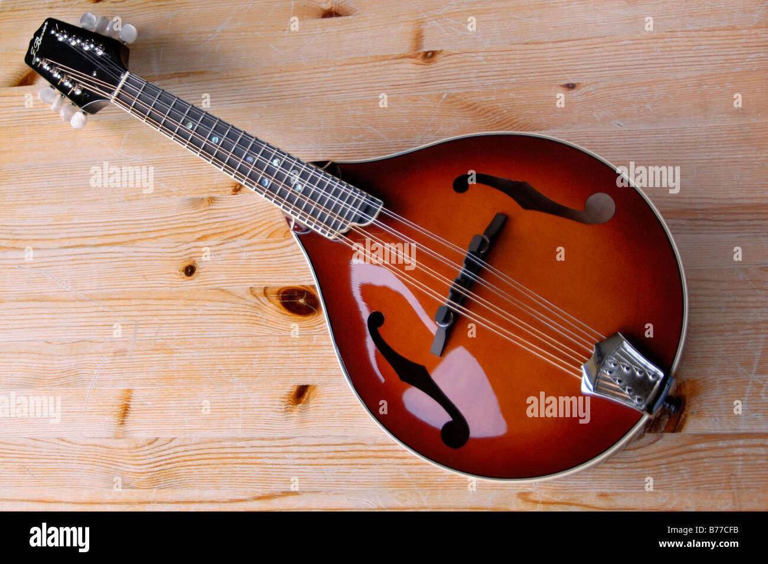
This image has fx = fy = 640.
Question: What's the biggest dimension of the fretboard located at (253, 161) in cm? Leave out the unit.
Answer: 26.6

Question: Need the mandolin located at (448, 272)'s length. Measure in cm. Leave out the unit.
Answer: 65.0

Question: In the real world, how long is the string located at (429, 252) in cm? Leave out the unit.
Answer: 49.7

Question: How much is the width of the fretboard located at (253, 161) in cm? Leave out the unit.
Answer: 4.5

